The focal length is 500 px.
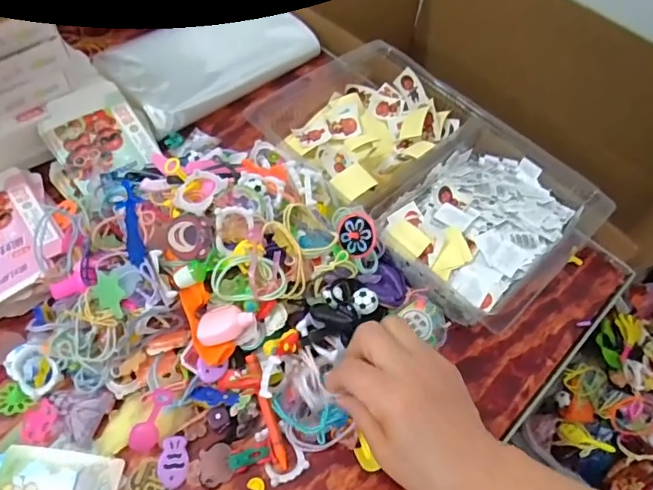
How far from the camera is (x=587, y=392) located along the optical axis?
2.080 feet

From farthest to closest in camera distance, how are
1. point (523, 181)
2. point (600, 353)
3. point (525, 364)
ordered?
point (600, 353)
point (523, 181)
point (525, 364)

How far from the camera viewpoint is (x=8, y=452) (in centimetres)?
37.0

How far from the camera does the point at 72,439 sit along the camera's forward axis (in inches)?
14.86

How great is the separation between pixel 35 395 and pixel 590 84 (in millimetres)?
977

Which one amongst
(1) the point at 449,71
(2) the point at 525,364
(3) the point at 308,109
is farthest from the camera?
(1) the point at 449,71

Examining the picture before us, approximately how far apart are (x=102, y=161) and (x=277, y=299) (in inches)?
9.19

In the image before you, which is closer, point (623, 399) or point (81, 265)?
point (81, 265)

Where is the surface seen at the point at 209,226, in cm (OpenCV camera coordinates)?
(-9.5, -1.5, 40.4)

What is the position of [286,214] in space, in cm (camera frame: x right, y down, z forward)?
(-3.4, -2.6, 42.4)

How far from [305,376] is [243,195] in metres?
0.160

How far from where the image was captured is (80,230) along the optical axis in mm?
433

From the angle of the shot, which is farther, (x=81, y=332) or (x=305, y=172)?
(x=305, y=172)

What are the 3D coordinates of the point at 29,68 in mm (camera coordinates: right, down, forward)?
(-279, -165, 468)

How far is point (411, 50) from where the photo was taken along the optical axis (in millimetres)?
983

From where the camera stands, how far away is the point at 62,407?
38.6 centimetres

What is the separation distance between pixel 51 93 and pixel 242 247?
0.276 metres

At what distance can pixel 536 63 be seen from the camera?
0.974 metres

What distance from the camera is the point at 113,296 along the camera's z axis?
1.269 feet

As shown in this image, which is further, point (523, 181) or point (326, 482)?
point (523, 181)

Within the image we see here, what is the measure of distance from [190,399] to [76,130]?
29.2cm

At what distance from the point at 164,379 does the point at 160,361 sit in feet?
0.049

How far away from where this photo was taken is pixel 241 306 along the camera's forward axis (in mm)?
407
